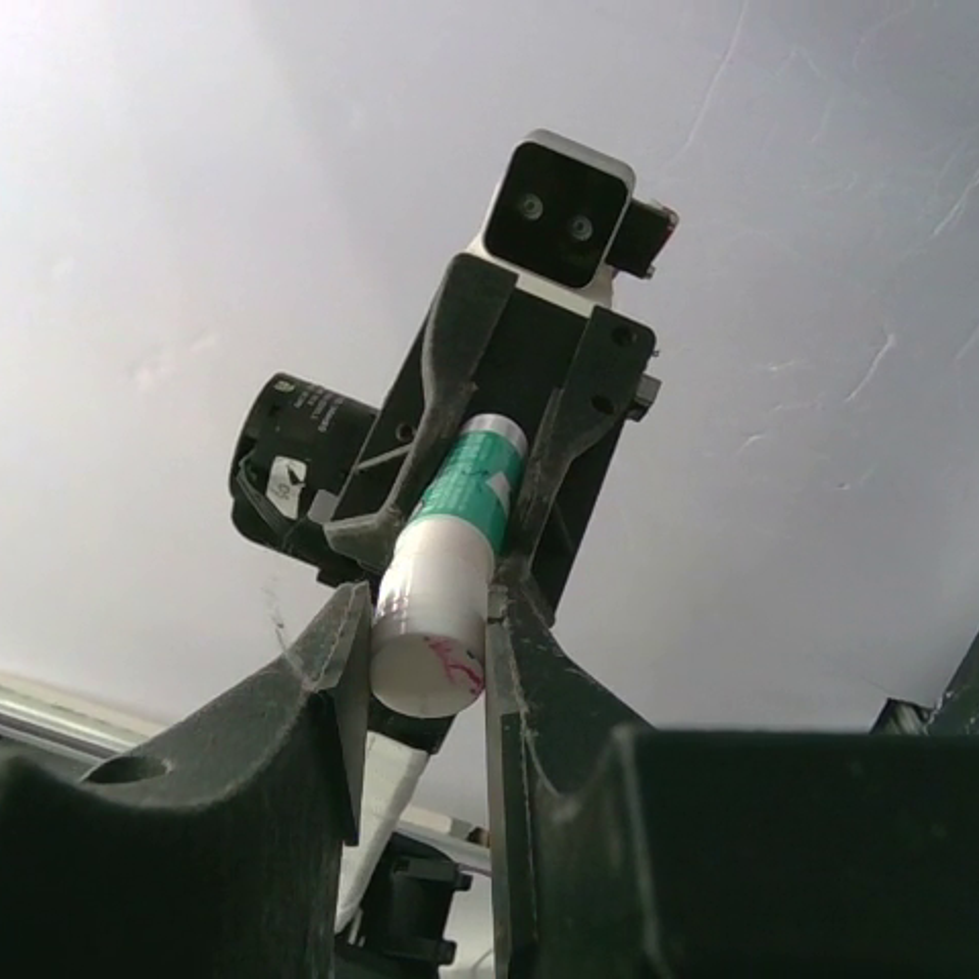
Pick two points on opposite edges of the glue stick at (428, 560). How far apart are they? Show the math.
True size: about 1.8 cm
Edges: (394, 554), (492, 572)
Size in pixels = sqrt((492 - 394)^2 + (572 - 554)^2) = 100 px
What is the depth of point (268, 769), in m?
0.074
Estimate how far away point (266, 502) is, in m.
0.355
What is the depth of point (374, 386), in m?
0.740
